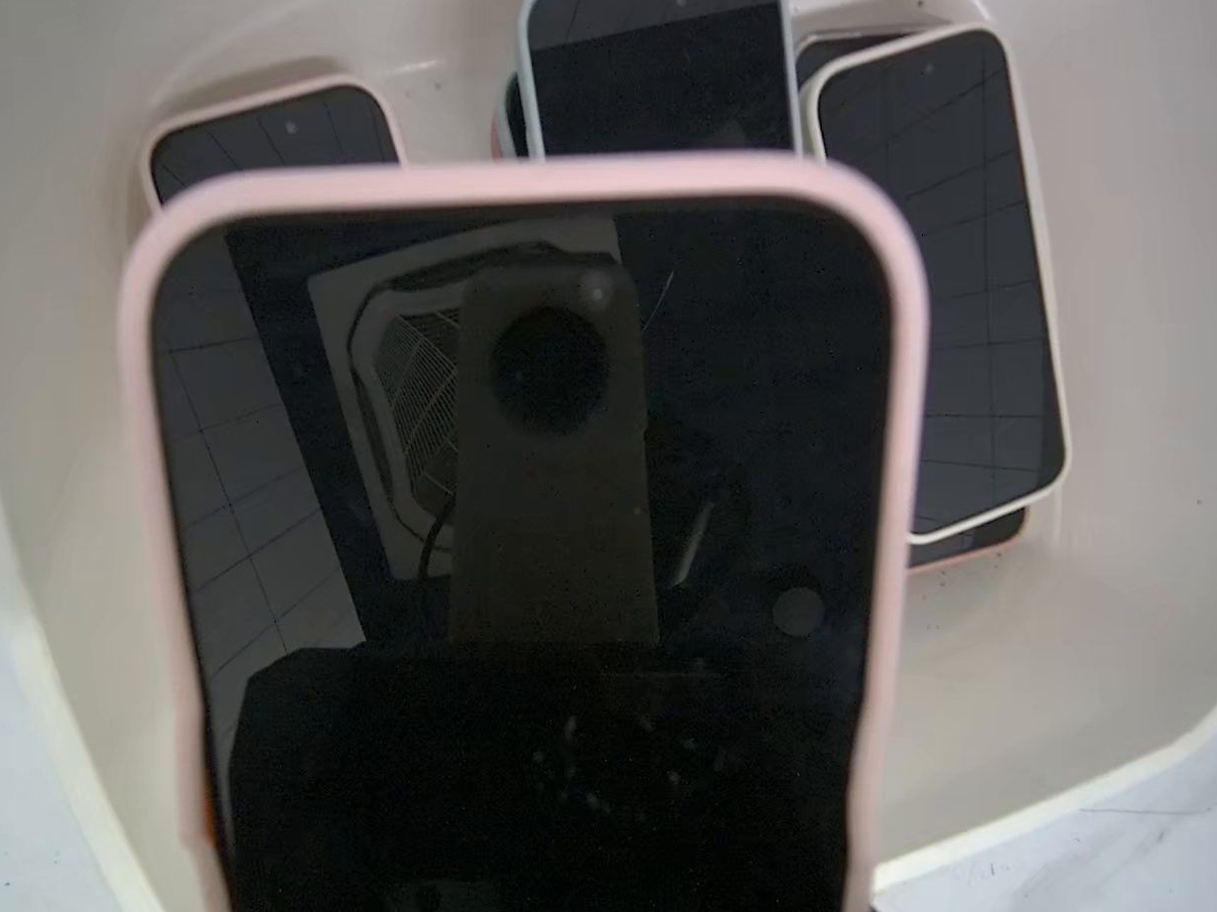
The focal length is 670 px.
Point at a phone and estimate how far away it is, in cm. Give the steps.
Location: (652, 44)
Edges: (520, 59), (790, 53)
Size in the image = sqrt((790 - 520)^2 + (59 - 53)^2) = 270 px
Physical size ≈ 7.6 cm
Depth = focal length * physical size / size in the image = 670 * 7.6 / 270 = 18.9 cm
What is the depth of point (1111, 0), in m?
0.217
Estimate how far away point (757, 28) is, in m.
0.183
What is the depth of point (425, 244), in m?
0.065
